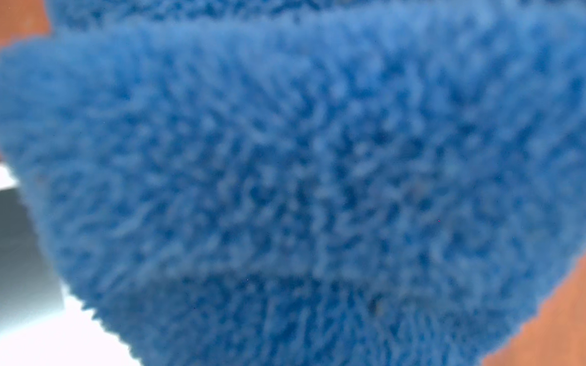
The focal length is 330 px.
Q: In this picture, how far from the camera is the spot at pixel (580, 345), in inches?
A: It's 11.2 inches away.
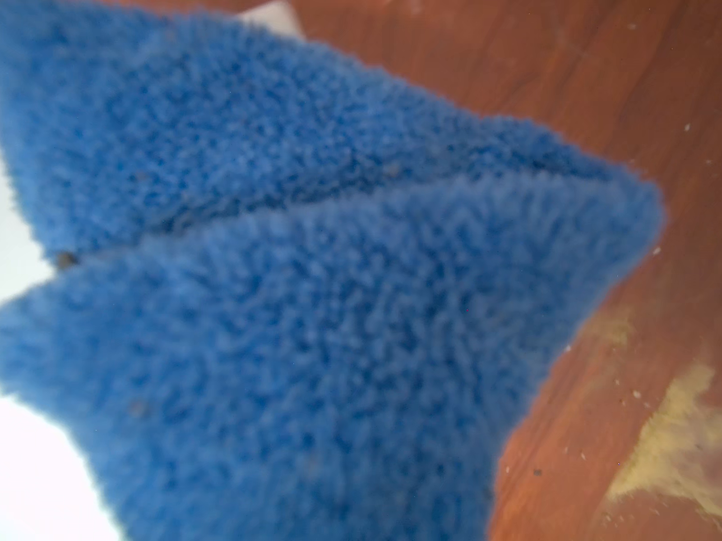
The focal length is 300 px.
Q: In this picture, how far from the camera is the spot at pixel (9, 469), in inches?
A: It's 4.0 inches away.
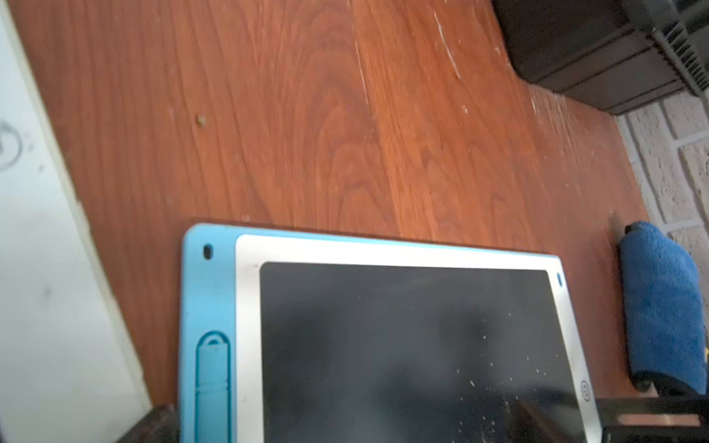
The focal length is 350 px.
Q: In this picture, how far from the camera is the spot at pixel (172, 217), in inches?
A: It's 4.4 inches away.
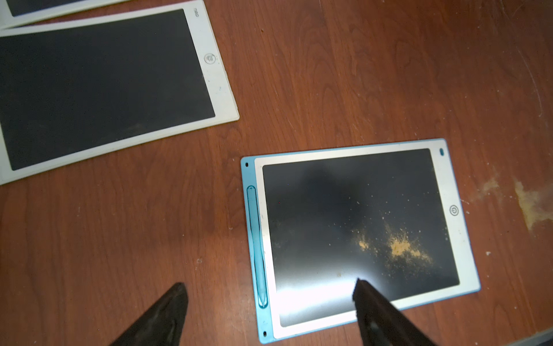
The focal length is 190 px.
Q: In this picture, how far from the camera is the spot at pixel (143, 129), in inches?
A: It's 8.6 inches away.
